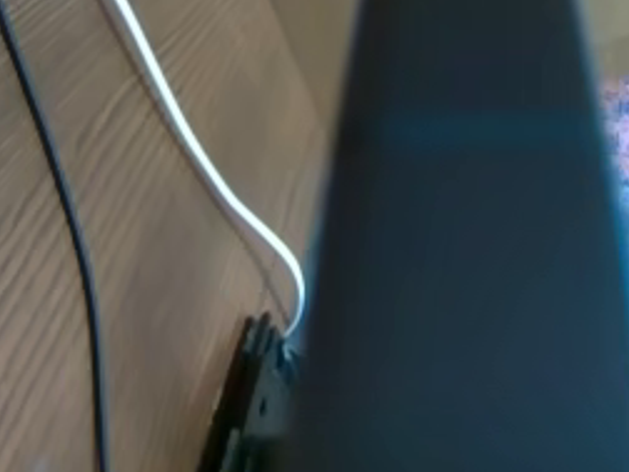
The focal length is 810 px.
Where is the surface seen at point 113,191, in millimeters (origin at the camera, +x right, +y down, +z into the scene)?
(-120, -29, 526)

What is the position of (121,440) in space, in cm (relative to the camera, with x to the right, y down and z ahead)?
(-10.0, 10.9, 46.9)

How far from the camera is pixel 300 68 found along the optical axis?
973 millimetres

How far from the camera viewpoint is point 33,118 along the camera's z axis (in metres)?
0.469

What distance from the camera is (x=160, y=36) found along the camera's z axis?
642mm

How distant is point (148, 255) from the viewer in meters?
0.545

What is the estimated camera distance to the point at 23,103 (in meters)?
0.461

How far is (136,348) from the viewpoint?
1.664 ft

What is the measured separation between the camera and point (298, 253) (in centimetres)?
80.5

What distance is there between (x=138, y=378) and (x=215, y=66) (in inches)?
12.90

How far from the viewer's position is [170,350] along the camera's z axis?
21.34 inches

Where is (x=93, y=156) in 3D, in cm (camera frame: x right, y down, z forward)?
(-12.9, -4.9, 51.5)

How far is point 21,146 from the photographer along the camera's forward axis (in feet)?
1.488

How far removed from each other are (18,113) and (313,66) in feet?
1.822

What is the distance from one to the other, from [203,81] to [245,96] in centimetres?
9.0

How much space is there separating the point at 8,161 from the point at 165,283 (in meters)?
0.147
